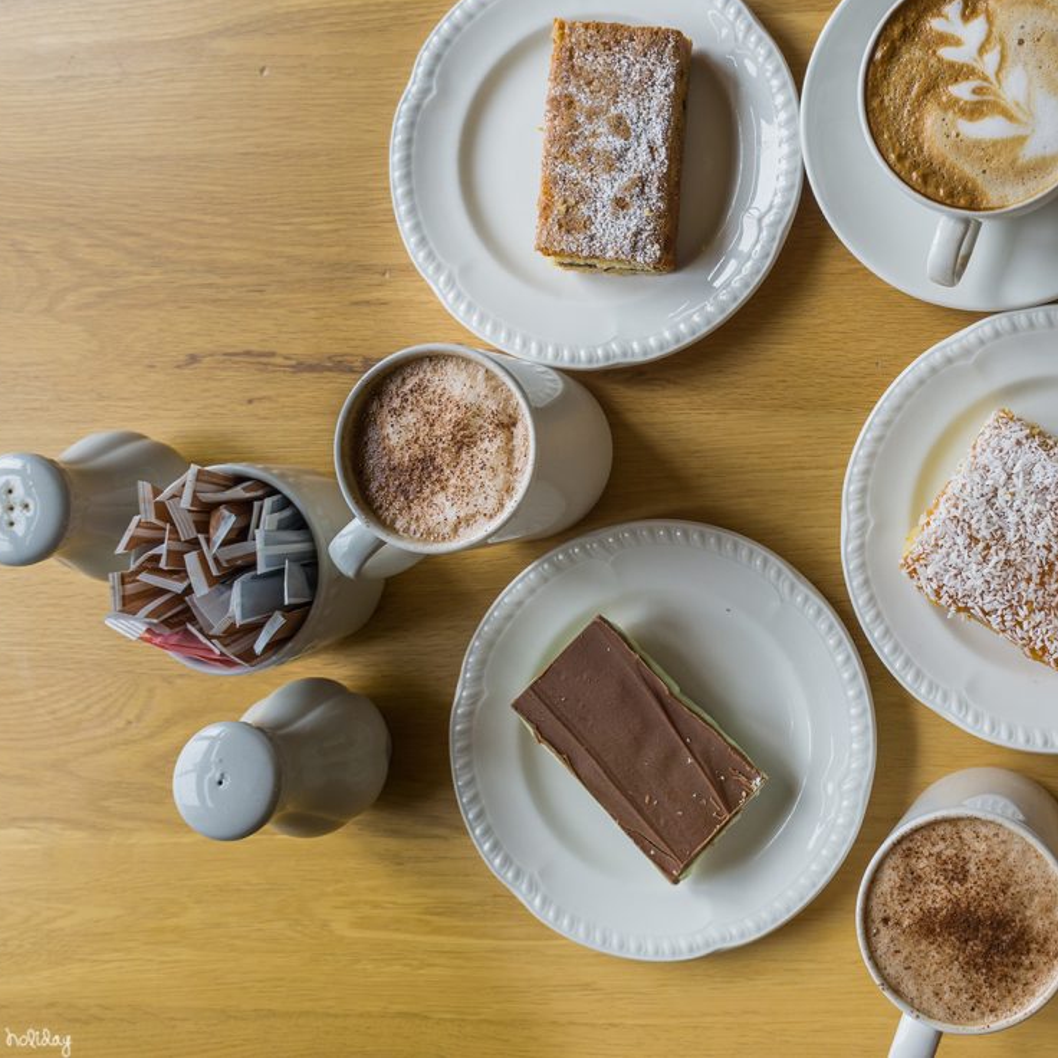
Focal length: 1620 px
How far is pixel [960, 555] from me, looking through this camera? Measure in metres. 0.611 m
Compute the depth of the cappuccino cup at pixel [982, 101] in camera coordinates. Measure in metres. 0.584 m
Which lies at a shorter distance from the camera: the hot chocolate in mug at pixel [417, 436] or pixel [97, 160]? the hot chocolate in mug at pixel [417, 436]
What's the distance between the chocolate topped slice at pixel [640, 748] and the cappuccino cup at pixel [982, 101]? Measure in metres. 0.278 m
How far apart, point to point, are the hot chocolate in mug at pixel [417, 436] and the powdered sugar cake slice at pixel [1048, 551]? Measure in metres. 0.240 m
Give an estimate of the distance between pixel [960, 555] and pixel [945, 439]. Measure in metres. 0.050 m
